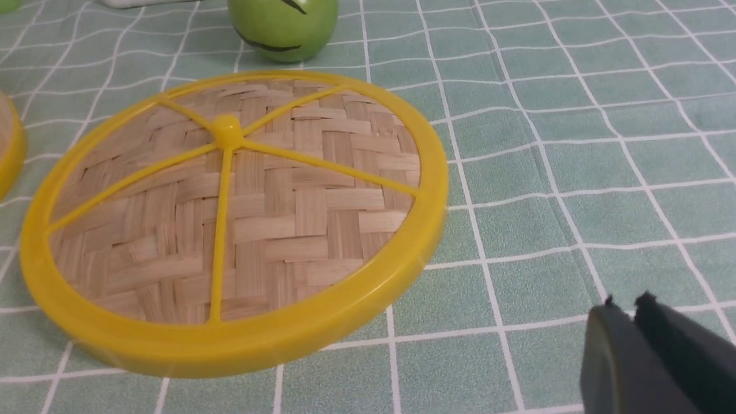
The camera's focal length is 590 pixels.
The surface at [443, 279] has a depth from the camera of 0.29 metres.
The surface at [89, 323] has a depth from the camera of 0.26 metres.
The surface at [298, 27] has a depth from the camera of 0.41 metres.
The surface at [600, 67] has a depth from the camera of 0.40 metres.
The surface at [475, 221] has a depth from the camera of 0.31 metres.
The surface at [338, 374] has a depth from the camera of 0.26 metres.
